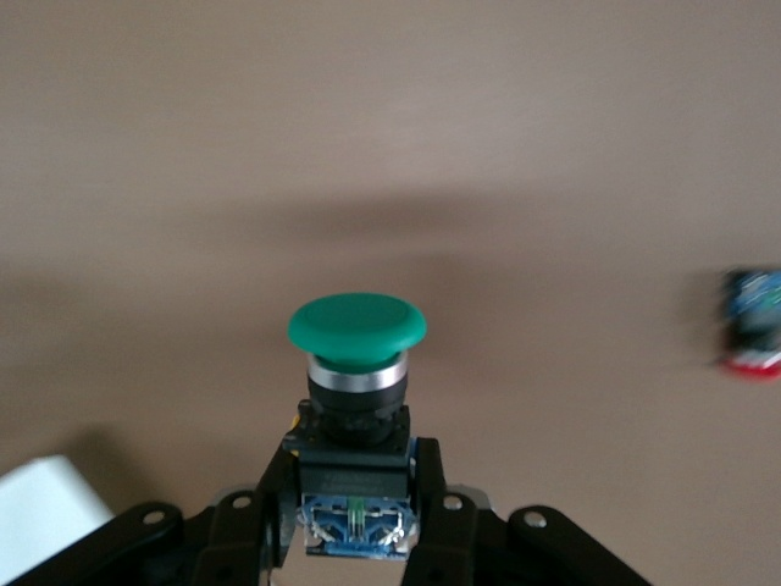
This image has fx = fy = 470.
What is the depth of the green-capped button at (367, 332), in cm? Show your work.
True size ≈ 4.0 cm
Endpoints: (288, 332), (425, 332)
Size in pixels = 425 − 288 = 137 px
Distance from the camera = focal length × true size ÷ size in pixels = 470 × 4.0 ÷ 137 = 13.7 cm
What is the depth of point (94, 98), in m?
0.34
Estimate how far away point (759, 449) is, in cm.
38.2
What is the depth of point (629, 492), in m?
0.40
